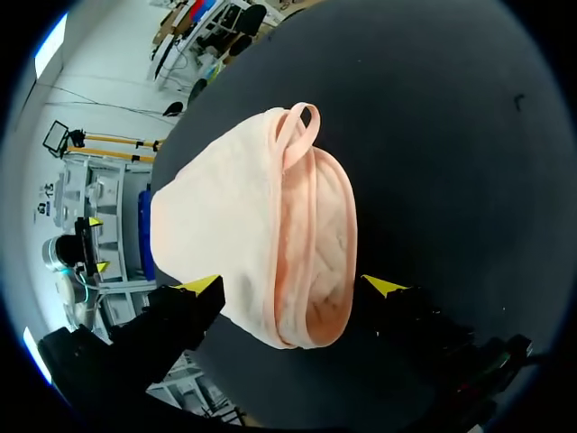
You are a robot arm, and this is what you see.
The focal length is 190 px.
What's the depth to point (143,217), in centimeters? 143
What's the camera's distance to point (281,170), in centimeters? 10
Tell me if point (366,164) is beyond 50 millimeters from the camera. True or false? true
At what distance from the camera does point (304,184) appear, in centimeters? 10
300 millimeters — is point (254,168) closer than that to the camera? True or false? true
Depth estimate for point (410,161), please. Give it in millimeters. 88
